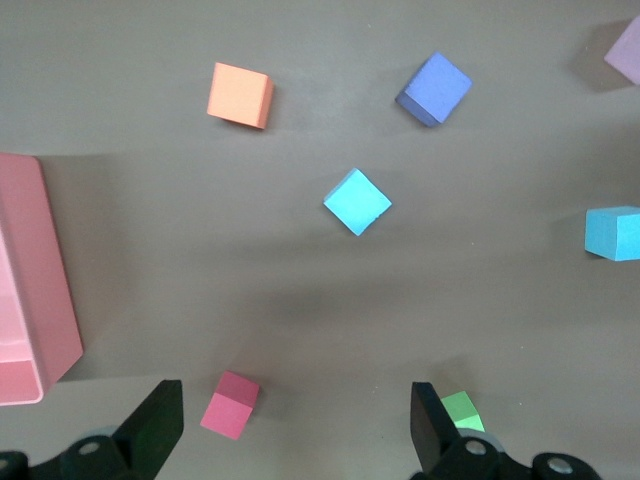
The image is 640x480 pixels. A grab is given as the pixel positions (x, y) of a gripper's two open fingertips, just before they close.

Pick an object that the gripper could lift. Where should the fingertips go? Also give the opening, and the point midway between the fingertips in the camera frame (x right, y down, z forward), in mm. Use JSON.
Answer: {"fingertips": [[206, 393], [254, 414]], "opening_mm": 79, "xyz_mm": [-138, 238, 575]}

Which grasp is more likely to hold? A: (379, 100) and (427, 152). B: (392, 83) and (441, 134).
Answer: B

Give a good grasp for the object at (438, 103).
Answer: [[407, 70], [455, 112]]

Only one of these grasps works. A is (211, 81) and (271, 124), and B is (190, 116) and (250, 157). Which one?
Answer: A

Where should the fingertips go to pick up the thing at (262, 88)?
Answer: [[234, 130], [250, 66]]

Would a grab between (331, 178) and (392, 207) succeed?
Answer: Yes

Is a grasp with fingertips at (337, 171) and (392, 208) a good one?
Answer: Yes

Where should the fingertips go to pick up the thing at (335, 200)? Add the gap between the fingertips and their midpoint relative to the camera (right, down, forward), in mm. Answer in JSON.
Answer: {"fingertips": [[333, 178], [376, 222]], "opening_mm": 81, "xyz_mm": [43, -57, 509]}

